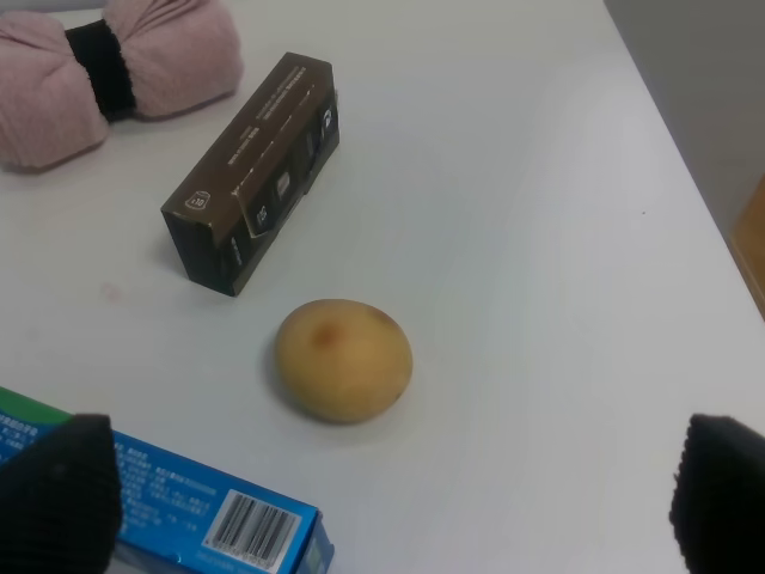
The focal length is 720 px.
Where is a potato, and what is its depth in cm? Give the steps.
Pixel: (343, 355)
Edges: (276, 361), (411, 361)
Span in the image = 411 - 276 = 135 px
True span ≈ 7.2 cm
Depth = focal length * true span / span in the image = 720 * 7.2 / 135 = 38.4 cm
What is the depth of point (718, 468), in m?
0.108
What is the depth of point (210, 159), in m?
0.419
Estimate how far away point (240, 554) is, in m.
0.302
